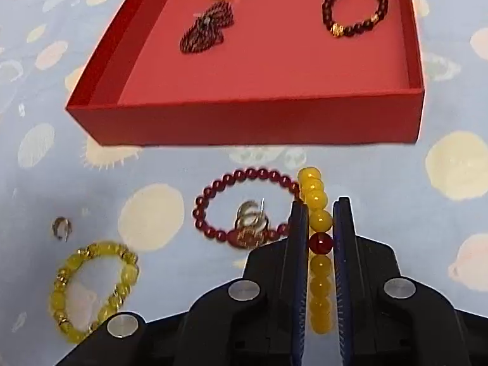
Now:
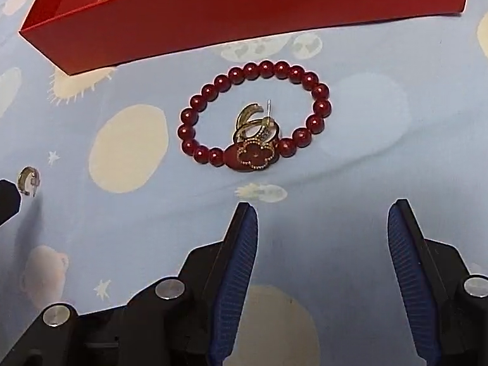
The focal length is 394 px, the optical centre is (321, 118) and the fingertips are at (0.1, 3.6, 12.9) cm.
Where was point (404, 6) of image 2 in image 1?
[371, 135]
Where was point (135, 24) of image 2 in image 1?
[163, 122]
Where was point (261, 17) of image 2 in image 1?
[263, 132]
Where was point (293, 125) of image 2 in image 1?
[279, 220]
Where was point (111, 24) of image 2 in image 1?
[143, 119]
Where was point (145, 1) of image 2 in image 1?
[174, 110]
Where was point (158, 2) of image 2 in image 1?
[184, 112]
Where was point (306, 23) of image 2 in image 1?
[297, 140]
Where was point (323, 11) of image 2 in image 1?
[310, 134]
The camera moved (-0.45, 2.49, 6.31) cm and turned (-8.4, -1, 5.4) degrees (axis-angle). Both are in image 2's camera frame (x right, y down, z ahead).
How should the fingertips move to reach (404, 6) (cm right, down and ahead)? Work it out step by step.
Same point in image 1: (371, 135)
Lens distortion: too large to triangulate
Depth by eye: about 17.4 cm
Right of the camera: about 3.8 cm
Down from the camera: about -5.2 cm
Offset = (right, down, depth) - fingertips = (3.8, -5.2, 17.4) - (0.1, 3.6, 12.9) = (3.7, -8.8, 4.5) cm
Is that point where the fingertips would close? no
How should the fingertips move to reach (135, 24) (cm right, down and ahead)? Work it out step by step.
Same point in image 1: (163, 122)
Lens distortion: too large to triangulate
Depth by eye: about 17.7 cm
Right of the camera: about -9.3 cm
Down from the camera: about -4.7 cm
Offset = (right, down, depth) - fingertips = (-9.3, -4.7, 17.7) - (0.1, 3.6, 12.9) = (-9.4, -8.3, 4.8) cm
Is that point where the fingertips would close? no
